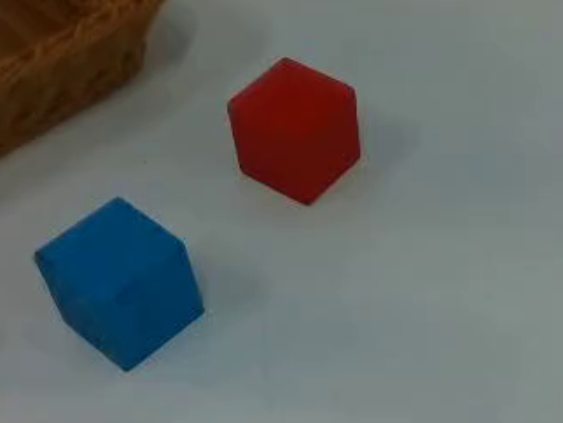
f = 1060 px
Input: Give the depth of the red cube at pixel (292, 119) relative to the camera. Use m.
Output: 0.538 metres.
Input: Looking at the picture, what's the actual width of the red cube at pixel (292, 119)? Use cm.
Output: 7.4 centimetres.
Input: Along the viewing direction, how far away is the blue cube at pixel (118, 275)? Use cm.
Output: 47.2 centimetres.
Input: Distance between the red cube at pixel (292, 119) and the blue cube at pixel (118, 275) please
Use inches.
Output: 5.0 inches.
